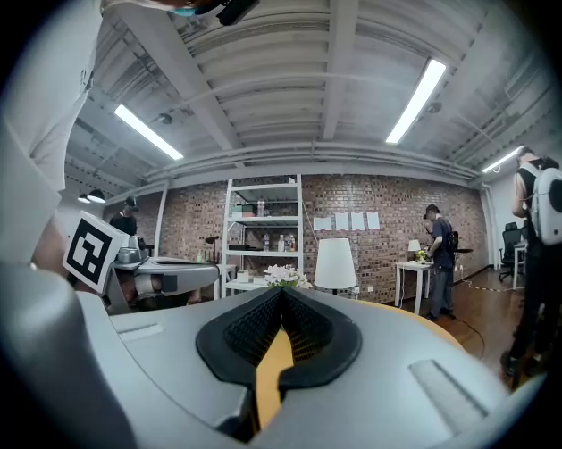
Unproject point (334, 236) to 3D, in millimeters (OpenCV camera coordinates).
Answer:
(836, 198, 2011)

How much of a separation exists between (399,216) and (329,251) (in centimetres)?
240.0

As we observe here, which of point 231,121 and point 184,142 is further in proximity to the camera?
point 184,142

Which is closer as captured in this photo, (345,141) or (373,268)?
(373,268)

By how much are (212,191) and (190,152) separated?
1.048 metres

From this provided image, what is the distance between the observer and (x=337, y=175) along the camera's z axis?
217.4 centimetres

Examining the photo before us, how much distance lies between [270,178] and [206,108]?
58.42 inches

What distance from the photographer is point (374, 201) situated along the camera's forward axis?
199.9cm

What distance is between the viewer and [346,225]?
6.601 feet

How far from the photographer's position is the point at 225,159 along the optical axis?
7.045 feet

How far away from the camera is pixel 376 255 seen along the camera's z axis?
1860 mm

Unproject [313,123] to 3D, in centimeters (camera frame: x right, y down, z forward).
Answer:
(50.3, -159.4, 178.6)

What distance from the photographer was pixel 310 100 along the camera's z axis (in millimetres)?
1382

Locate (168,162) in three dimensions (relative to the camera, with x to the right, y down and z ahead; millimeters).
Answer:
(-2629, -1434, 2430)

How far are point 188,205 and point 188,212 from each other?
6.32 inches

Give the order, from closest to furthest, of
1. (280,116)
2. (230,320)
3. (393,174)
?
(230,320)
(280,116)
(393,174)

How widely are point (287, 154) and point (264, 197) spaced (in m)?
0.787

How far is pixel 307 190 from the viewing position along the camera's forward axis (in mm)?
2204

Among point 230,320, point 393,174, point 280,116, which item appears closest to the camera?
point 230,320

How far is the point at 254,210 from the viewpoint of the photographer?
171.5 cm

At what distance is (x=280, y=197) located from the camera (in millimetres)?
2080

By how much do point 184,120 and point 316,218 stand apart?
8.869 ft

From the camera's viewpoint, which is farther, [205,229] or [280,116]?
[205,229]
